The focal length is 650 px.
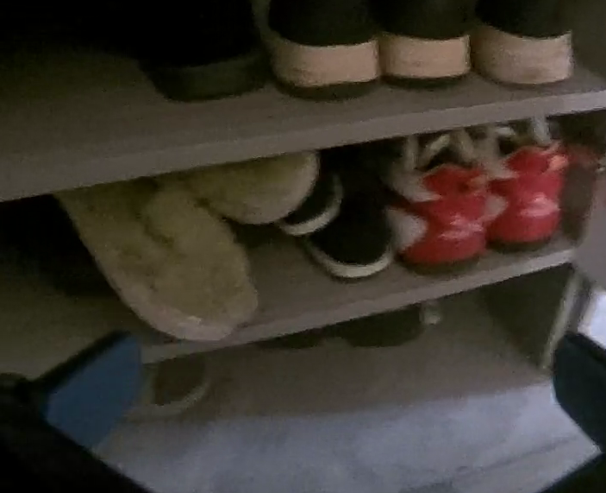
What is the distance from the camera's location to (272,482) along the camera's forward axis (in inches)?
24.67

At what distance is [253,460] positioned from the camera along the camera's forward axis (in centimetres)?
64.7

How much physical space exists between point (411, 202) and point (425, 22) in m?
0.164

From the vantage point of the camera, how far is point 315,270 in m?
0.592

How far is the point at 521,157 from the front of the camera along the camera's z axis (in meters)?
0.555

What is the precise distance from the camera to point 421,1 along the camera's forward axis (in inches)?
17.66

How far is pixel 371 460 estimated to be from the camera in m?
0.649

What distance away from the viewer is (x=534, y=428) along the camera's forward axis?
671mm

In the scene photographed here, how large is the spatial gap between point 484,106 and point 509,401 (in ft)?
1.251

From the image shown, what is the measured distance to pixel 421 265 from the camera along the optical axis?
1.907ft

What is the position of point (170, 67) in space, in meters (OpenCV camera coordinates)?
(-0.102, -0.133, 0.465)

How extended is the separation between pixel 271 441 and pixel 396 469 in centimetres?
13.5

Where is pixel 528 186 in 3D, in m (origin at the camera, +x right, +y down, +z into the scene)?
(0.207, -0.053, 0.561)

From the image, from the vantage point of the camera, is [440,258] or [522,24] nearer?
[522,24]

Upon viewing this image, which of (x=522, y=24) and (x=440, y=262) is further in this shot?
(x=440, y=262)

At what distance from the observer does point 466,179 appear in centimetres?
52.9

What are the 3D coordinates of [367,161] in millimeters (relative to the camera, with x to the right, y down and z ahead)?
(59, -78, 581)

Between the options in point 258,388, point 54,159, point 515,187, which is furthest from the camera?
point 258,388

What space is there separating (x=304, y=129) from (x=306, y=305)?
0.178m

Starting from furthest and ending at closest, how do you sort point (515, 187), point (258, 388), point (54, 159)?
1. point (258, 388)
2. point (515, 187)
3. point (54, 159)

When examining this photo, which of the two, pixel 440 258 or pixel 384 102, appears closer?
pixel 384 102

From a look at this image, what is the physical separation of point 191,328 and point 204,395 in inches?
9.87

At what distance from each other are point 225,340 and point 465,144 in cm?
27.1
